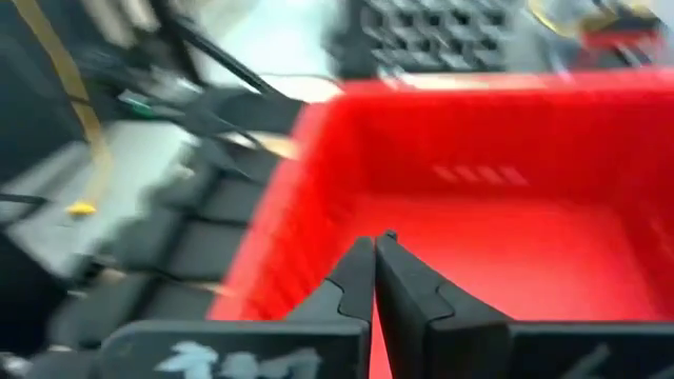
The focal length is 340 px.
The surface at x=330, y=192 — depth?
18 inches
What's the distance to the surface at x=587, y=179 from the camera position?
18 inches
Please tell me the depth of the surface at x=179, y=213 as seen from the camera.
22 inches
